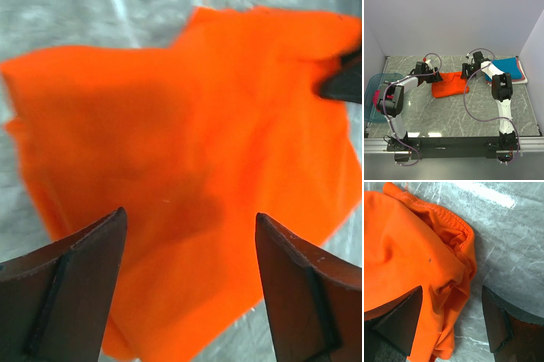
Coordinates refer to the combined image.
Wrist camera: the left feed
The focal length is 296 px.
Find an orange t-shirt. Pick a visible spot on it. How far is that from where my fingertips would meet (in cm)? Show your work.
Where the fingertips would meet: at (190, 218), depth ≈ 14.9 cm
Orange t-shirt: at (188, 151), depth ≈ 18.8 cm
Ahead = object depth - fingertip depth = 18.8 - 14.9 = 3.9 cm
Right of the fingertips ≈ -0.3 cm
Down from the fingertips ≈ -3.8 cm
Straight-line distance = √(ahead² + right² + down²) = √(3.9² + (-0.3)² + (-3.8)²) = 5.5 cm
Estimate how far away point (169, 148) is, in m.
0.18
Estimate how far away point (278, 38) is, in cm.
21.5
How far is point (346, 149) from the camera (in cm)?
26.3
